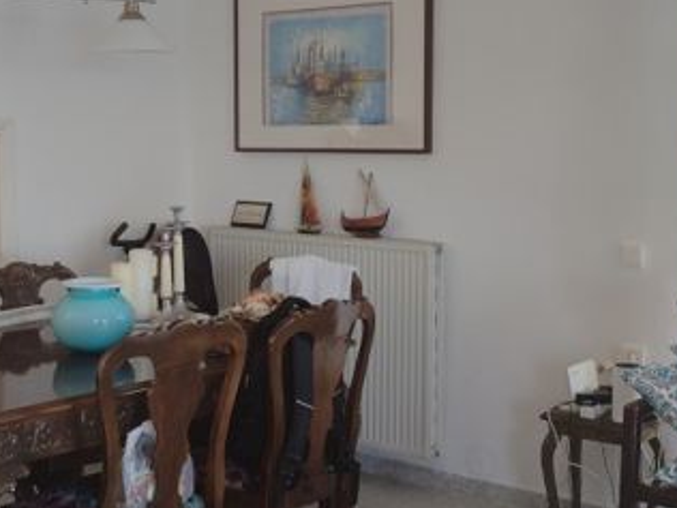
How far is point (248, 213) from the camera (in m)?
5.707
